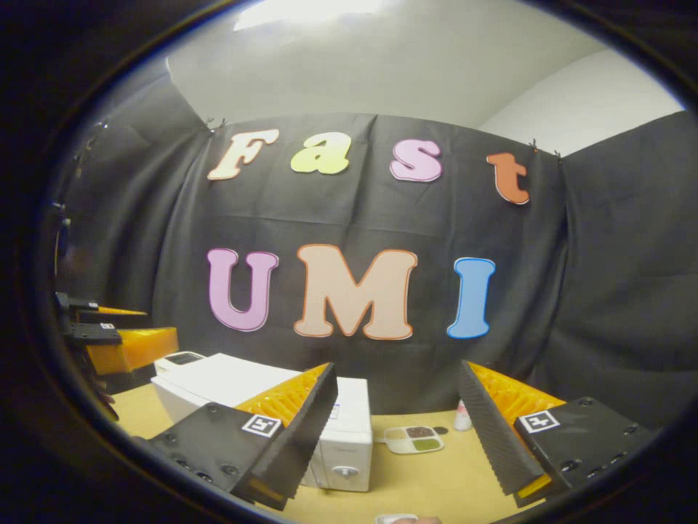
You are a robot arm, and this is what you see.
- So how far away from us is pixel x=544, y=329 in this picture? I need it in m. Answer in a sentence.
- Looking through the camera, pixel x=544, y=329 is about 0.661 metres away.
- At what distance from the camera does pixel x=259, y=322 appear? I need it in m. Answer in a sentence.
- The estimated depth of pixel x=259, y=322 from the camera is 0.704 metres.
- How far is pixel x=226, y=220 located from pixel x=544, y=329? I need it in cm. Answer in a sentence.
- A string stretched from pixel x=226, y=220 to pixel x=544, y=329 would measure 134.3 centimetres.
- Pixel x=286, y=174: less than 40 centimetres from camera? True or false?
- False.
